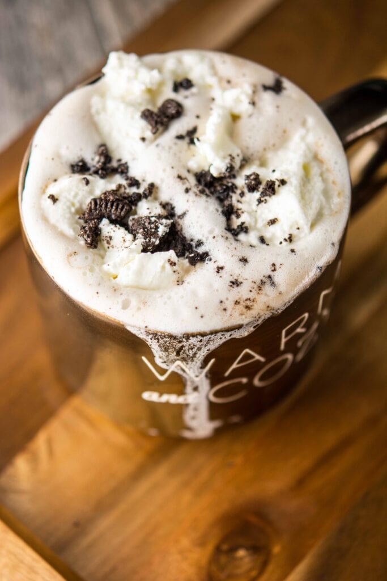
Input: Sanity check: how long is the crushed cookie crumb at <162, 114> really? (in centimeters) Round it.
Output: Around 1 centimeter, longest side.
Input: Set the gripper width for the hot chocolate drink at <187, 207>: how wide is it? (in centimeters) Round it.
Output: The hot chocolate drink at <187, 207>: about 9 centimeters.
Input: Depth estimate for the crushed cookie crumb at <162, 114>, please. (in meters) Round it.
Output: Around 0.31 meters.
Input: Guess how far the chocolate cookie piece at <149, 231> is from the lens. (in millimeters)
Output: About 286 millimeters from the camera.
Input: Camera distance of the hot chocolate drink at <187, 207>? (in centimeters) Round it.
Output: It's about 29 centimeters away.
